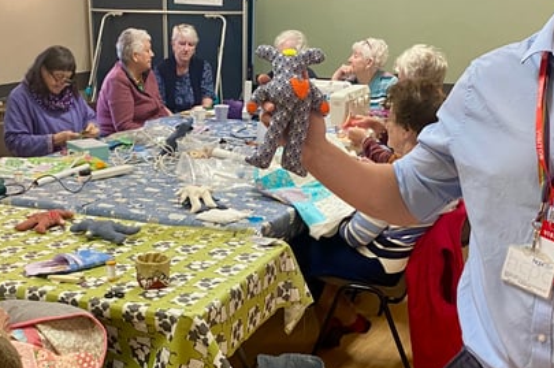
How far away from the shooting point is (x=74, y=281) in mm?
2053

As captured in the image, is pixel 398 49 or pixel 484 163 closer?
pixel 484 163

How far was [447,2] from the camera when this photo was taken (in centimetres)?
530

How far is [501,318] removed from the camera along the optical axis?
3.62ft

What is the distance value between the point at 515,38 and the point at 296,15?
1.78 metres

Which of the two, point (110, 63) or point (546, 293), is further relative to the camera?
point (110, 63)

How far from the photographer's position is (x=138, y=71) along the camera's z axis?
14.6ft

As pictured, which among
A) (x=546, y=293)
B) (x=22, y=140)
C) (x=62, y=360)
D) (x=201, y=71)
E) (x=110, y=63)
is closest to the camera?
(x=546, y=293)

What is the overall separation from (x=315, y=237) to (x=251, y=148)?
2.94 ft

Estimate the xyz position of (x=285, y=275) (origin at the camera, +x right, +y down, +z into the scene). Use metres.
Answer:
(0.03, 0.29, 2.34)

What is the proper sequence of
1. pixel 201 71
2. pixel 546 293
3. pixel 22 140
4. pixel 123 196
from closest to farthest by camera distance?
pixel 546 293 → pixel 123 196 → pixel 22 140 → pixel 201 71

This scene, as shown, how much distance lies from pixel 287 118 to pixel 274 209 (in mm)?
1425

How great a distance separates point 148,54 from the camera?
4416mm

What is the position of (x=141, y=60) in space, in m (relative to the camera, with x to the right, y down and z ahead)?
(-0.82, -0.75, 4.40)

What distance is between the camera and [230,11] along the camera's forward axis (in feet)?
18.8

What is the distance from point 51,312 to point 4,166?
4.70 feet

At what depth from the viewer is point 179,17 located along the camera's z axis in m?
5.96

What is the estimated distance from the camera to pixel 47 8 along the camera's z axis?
231 inches

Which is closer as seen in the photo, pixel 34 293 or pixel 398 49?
pixel 34 293

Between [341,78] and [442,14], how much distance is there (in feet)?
3.45

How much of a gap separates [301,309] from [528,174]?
1.46 m

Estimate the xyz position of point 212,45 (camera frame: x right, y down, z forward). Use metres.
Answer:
(-0.53, -1.13, 5.90)

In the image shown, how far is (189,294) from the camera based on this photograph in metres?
1.95
